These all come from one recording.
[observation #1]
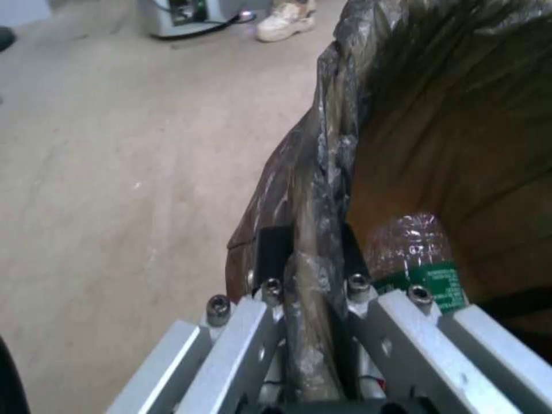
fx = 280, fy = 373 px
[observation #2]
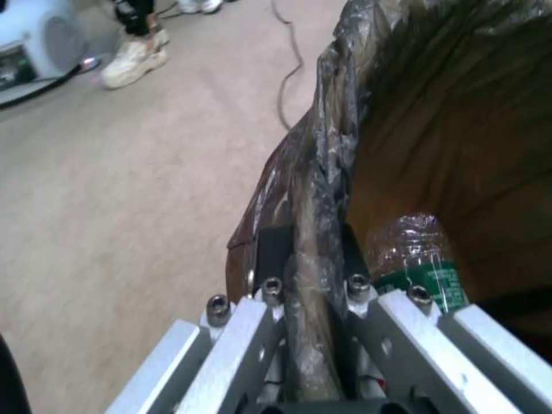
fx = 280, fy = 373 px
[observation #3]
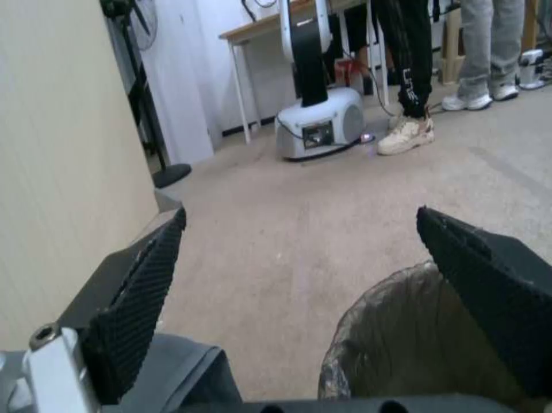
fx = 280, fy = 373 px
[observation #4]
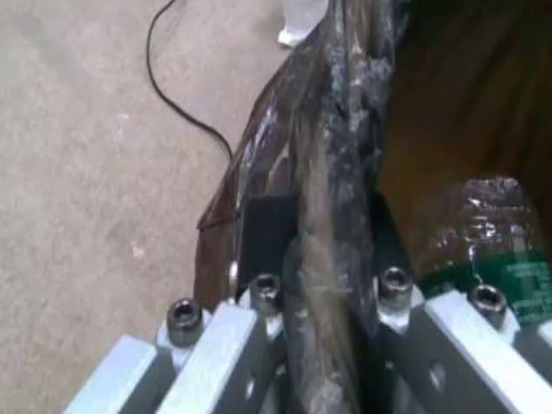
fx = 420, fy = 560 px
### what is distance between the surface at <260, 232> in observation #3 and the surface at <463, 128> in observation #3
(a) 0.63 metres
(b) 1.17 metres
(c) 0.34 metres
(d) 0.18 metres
b

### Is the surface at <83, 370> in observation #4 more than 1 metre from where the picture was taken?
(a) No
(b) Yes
a

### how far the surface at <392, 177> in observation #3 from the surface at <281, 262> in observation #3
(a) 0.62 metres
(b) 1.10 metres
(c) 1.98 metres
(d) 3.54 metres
a

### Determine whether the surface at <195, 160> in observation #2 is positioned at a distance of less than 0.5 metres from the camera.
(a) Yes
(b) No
b

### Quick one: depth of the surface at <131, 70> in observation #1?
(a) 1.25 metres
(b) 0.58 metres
a

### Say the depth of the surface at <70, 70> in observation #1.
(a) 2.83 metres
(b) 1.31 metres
b

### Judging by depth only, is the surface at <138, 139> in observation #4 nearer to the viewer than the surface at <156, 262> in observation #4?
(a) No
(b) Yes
a

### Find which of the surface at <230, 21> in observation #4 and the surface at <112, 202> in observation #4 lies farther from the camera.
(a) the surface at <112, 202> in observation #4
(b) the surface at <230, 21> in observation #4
b

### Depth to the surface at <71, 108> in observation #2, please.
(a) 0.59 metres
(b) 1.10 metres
b

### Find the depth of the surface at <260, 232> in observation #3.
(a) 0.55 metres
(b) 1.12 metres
b

